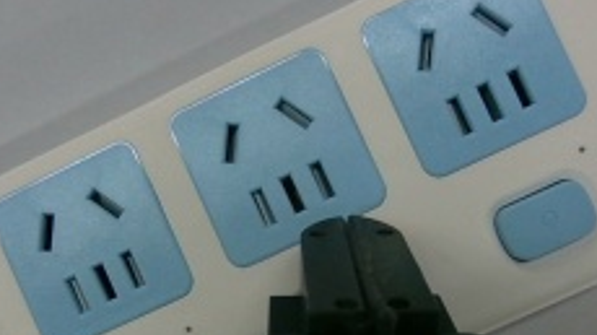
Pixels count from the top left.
length estimate for the blue switch located at (546, 219) - 2 centimeters
depth reading for the blue switch located at (546, 219) - 11 centimeters
depth of the power strip - 11 centimeters
